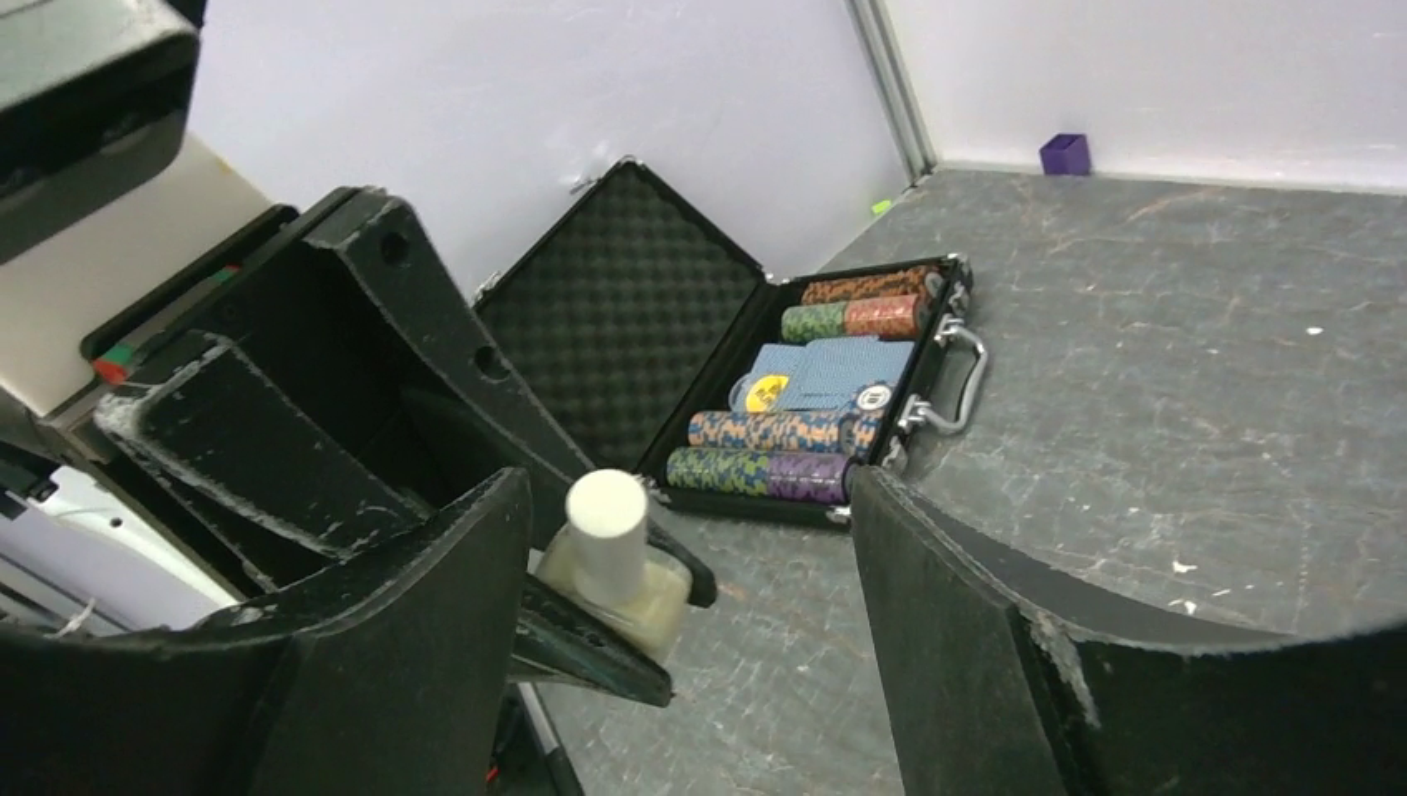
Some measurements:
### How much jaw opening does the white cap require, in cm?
around 1.5 centimeters

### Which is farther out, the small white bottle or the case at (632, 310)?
the case

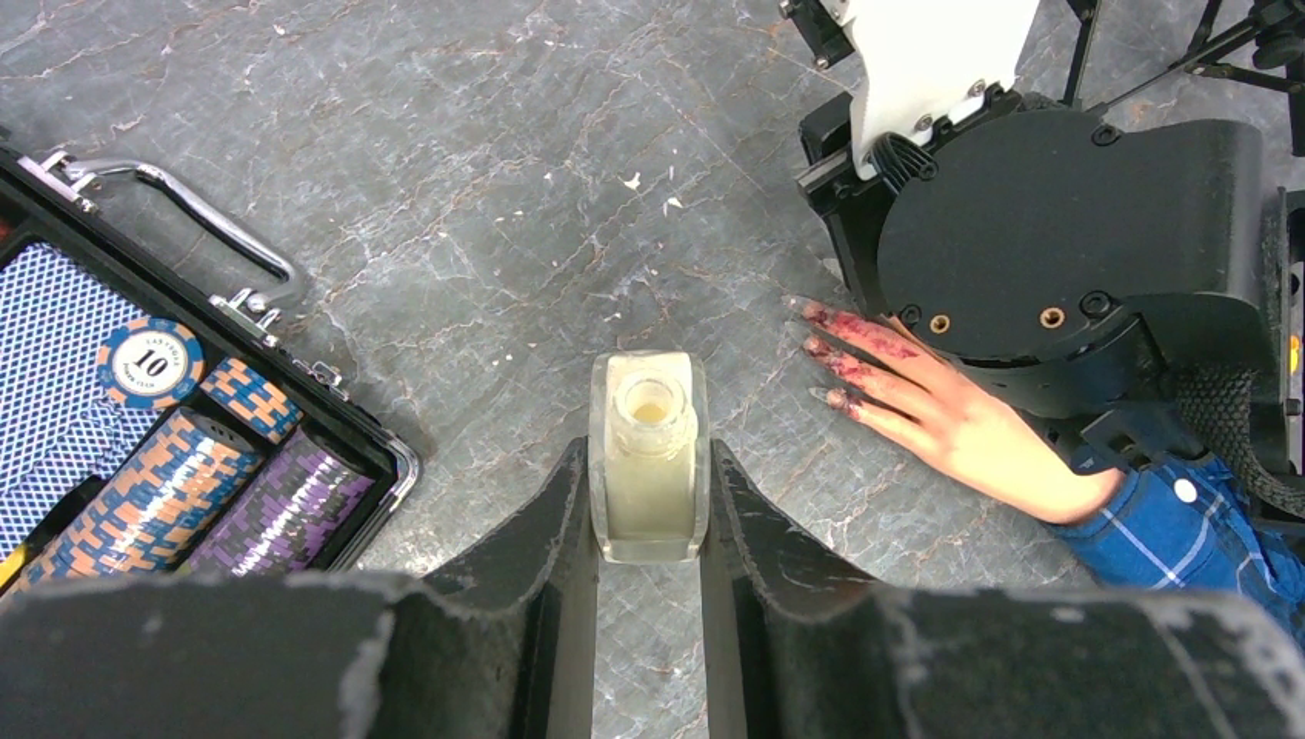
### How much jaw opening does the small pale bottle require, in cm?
around 2.2 centimeters

